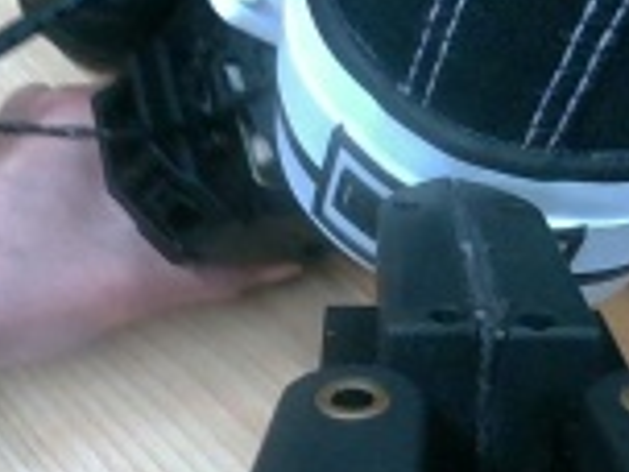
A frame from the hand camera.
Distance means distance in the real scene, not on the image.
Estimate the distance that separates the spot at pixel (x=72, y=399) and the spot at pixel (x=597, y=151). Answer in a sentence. Measured in 3D, the distance from the spot at pixel (x=72, y=399) to the spot at pixel (x=597, y=151) is 23.8 cm.
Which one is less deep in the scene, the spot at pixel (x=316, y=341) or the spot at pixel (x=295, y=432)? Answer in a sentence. The nearer to the camera, of the spot at pixel (x=316, y=341) and the spot at pixel (x=295, y=432), is the spot at pixel (x=295, y=432).
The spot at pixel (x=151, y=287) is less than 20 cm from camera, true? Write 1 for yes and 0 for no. 0
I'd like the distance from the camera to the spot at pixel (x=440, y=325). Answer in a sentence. The camera is separated from the spot at pixel (x=440, y=325) by 8.2 cm.
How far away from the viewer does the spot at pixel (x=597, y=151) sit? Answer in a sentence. The depth of the spot at pixel (x=597, y=151) is 14.0 cm.
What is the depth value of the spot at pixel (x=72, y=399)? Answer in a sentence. In this image, the depth of the spot at pixel (x=72, y=399) is roughly 32.6 cm.
